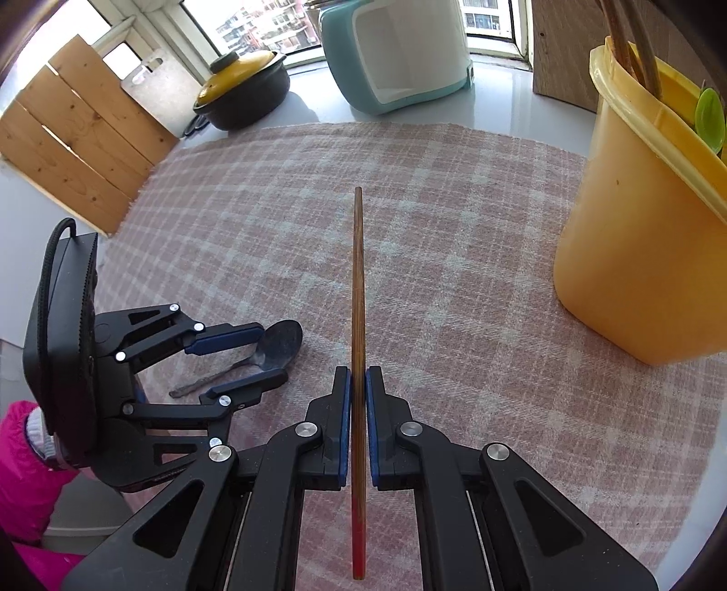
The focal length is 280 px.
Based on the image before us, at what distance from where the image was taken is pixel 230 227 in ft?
0.854

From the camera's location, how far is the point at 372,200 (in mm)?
214

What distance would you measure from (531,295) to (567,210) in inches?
3.22

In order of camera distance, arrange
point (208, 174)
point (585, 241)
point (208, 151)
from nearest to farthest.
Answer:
1. point (585, 241)
2. point (208, 174)
3. point (208, 151)

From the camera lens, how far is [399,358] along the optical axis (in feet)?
0.546

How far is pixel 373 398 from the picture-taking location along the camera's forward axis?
0.317ft

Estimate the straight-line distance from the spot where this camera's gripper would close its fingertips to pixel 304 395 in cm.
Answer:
6.5

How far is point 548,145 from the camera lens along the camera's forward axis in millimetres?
182

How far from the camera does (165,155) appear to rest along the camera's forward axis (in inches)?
18.06

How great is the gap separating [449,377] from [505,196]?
0.457 ft

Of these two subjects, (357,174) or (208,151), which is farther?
(208,151)

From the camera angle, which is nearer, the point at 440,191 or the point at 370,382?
the point at 370,382

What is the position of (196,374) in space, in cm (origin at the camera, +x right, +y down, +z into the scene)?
(-14.4, 6.4, 21.2)

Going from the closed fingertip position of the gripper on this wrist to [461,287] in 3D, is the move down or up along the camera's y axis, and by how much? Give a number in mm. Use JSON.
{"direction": "up", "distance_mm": 46}

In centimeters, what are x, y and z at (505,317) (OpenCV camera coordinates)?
(8.9, 0.9, 15.4)

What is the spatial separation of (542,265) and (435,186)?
10.1 centimetres

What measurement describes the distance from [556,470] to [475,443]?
0.058 meters

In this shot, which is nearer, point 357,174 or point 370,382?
point 370,382

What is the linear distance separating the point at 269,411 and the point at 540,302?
195 millimetres

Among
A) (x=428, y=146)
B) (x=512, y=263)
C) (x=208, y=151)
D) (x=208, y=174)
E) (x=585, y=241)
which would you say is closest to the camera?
(x=585, y=241)

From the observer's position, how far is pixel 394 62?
0.631 ft

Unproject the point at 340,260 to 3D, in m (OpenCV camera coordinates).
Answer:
(-0.013, -0.031, 0.203)

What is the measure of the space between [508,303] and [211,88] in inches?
18.13

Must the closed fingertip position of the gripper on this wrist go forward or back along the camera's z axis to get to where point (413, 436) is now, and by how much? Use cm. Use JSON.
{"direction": "back", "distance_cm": 5.5}

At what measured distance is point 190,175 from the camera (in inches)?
13.78

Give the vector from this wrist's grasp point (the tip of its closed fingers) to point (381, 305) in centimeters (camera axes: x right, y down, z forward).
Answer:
(1.4, -3.4, 5.2)

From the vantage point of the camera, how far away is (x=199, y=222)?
28.7 cm
